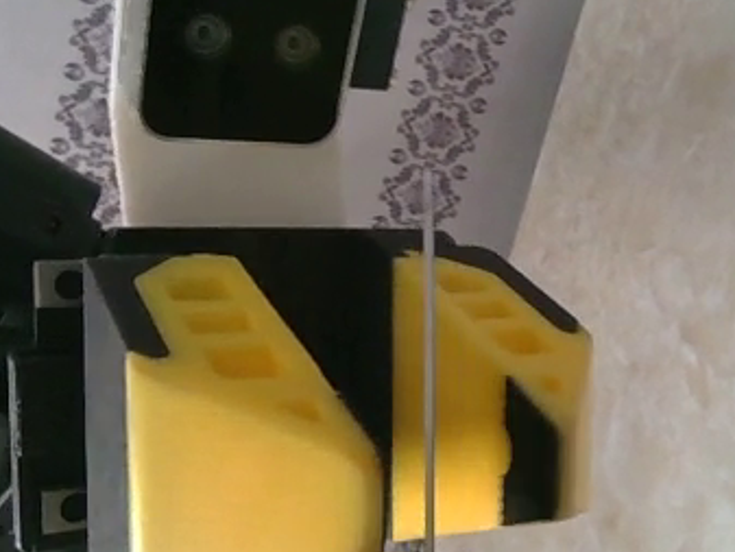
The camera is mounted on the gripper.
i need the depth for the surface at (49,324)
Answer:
Around 180 mm.
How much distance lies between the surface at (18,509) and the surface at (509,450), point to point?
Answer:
Around 102 mm.
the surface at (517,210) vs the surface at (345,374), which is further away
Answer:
The surface at (517,210).
